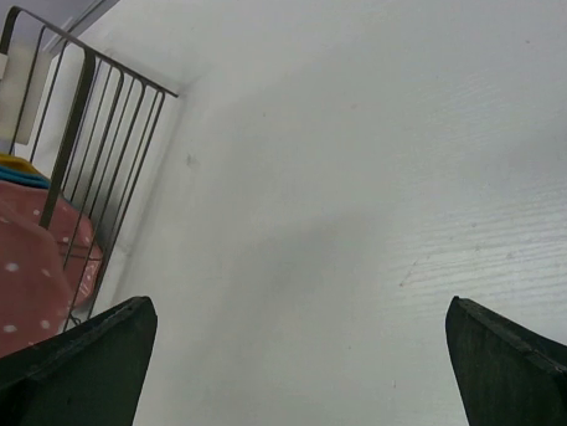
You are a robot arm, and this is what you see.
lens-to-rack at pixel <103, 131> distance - 25in
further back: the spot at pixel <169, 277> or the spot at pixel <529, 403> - the spot at pixel <169, 277>
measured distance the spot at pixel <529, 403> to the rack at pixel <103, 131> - 24in
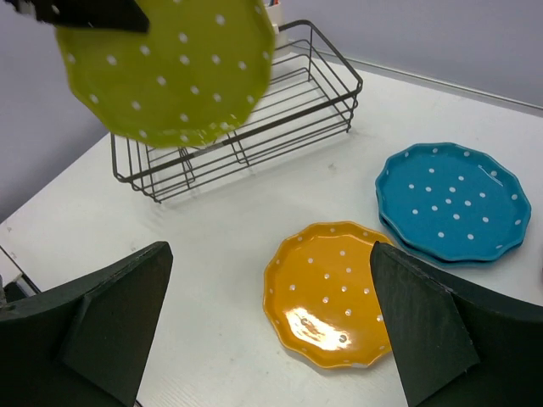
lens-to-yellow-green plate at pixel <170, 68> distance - 13in
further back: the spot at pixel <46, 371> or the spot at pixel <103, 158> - the spot at pixel <103, 158>
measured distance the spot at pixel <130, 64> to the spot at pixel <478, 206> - 18in
